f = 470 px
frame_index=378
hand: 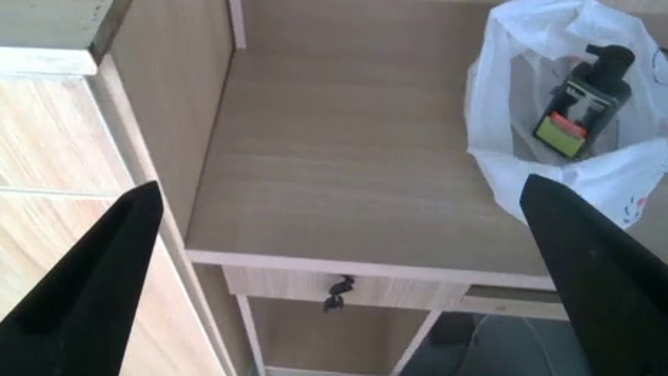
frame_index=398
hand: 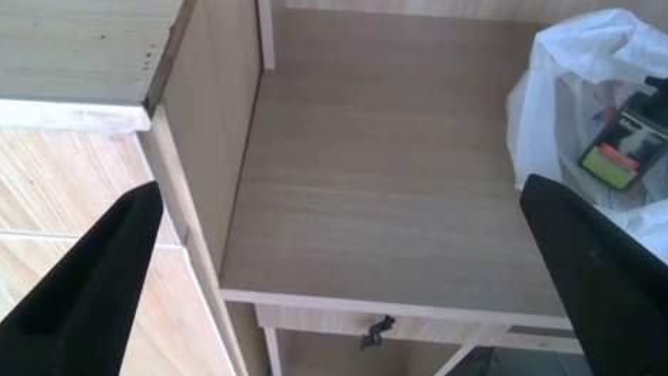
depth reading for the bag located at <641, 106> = 49.2 cm.
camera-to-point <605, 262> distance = 9.9 cm.
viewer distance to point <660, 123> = 48.5 cm.
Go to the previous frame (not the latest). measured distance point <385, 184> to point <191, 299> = 26.0 cm.
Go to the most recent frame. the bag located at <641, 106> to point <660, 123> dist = 2.3 cm.
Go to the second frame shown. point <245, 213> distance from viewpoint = 49.9 cm.
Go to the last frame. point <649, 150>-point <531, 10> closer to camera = Point <649, 150>.
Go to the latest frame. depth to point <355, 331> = 53.8 cm.
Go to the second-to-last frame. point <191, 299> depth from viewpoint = 54.6 cm.
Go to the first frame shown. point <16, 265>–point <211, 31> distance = 33.2 cm.
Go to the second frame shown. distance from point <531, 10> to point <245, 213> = 50.9 cm.
